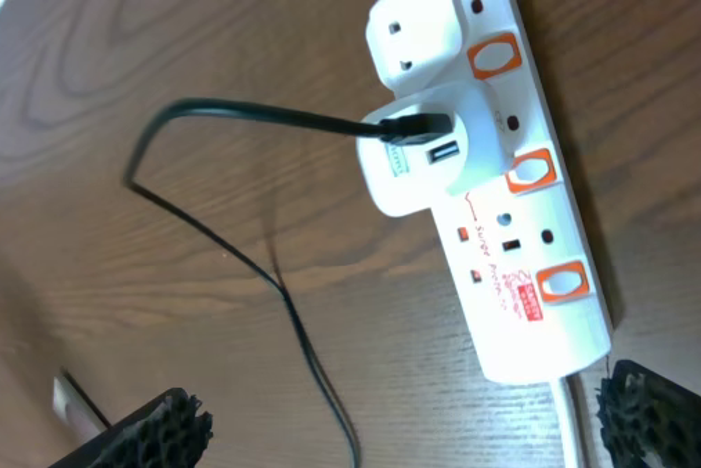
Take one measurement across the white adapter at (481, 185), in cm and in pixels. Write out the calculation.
Real size ≈ 8.4 cm
Edges: (387, 214), (563, 161)
Size in pixels = √((563 − 387)² + (214 − 161)²) = 184 px
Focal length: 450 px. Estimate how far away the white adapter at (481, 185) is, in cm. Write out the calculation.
Depth = focal length × real size / size in pixels = 450 × 8.4 / 184 = 20.5 cm
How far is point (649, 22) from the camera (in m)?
0.191
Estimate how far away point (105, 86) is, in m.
0.393
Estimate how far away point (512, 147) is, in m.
0.202
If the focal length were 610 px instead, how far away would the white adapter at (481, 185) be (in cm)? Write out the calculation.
Depth = focal length × real size / size in pixels = 610 × 8.4 / 184 = 27.8 cm
